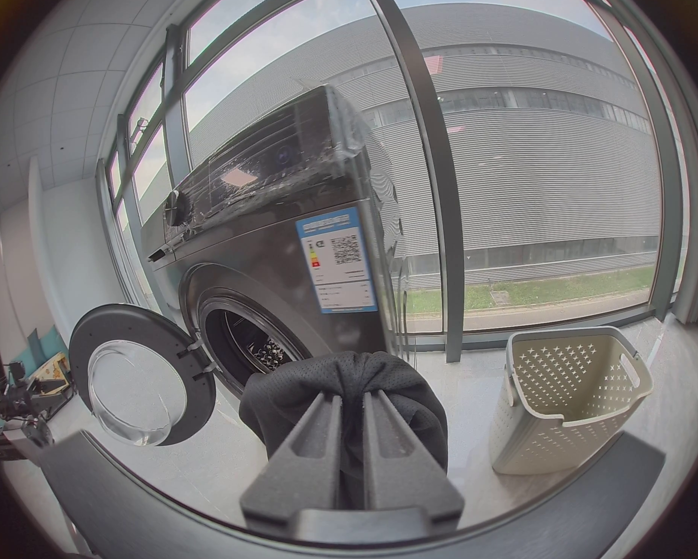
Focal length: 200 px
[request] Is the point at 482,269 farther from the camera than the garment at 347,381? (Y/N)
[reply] Y.
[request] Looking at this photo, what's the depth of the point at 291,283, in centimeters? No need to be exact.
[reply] That's 23 centimeters.
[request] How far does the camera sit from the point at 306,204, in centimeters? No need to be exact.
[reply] 19 centimeters or so.
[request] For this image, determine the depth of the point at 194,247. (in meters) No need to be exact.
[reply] It's 0.27 meters away.
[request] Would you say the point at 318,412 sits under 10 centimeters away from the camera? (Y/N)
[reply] Y.
